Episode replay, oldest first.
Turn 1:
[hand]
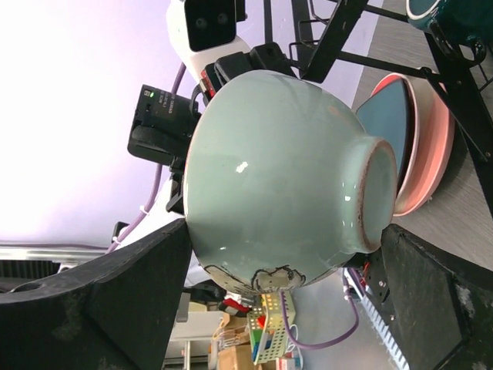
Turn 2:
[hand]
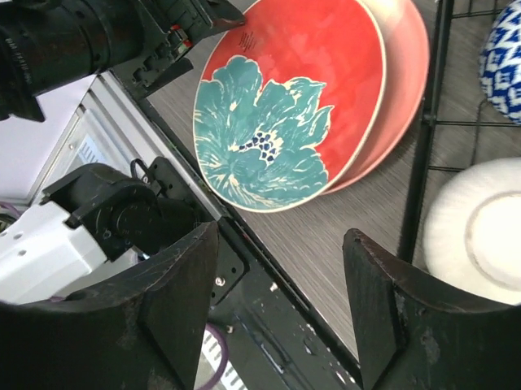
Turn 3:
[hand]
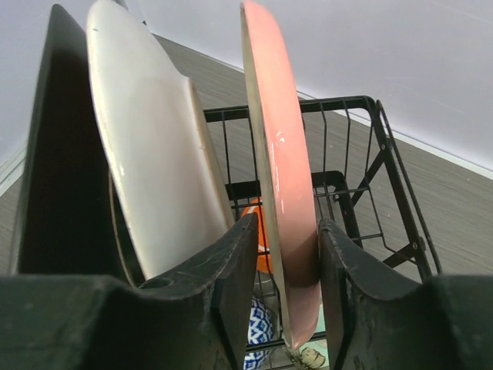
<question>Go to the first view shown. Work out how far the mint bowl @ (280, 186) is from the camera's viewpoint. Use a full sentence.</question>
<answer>The scene depth at the mint bowl @ (280, 186) is 12.4 centimetres.</answer>
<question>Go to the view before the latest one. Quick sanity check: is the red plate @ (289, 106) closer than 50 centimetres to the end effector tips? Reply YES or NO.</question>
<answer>YES</answer>
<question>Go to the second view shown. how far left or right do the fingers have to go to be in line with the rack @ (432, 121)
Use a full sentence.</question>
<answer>The lateral offset of the rack @ (432, 121) from the gripper fingertips is 10.9 centimetres to the right.</answer>
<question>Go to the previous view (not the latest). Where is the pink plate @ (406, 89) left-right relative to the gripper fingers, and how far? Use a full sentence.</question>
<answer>The TCP must translate sideways to align with the pink plate @ (406, 89), by 9.5 centimetres to the right.</answer>
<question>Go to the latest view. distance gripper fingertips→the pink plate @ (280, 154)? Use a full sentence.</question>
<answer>From the fingertips, the distance to the pink plate @ (280, 154) comes to 4.0 centimetres.</answer>
